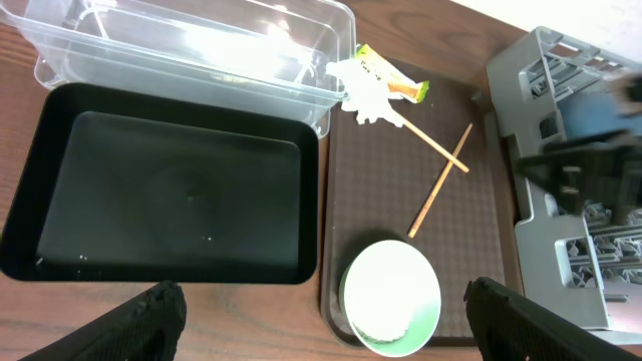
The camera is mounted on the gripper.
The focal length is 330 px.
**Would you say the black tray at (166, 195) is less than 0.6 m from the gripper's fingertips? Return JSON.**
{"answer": true}

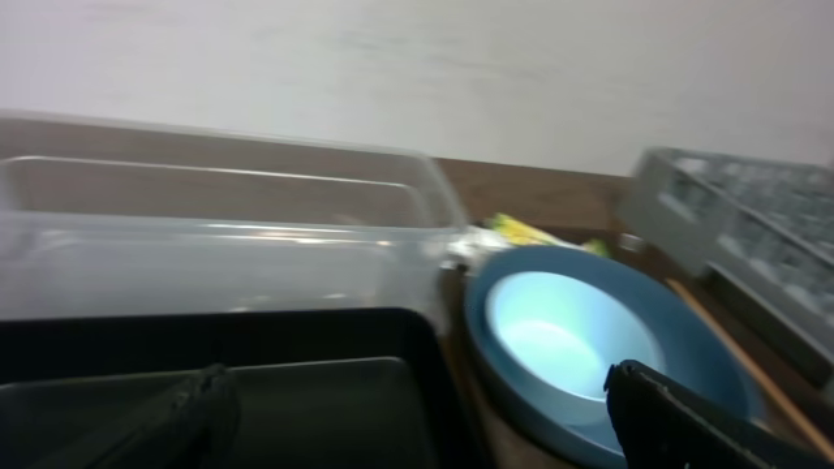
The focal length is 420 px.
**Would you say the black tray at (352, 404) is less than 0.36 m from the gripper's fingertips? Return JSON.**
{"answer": true}

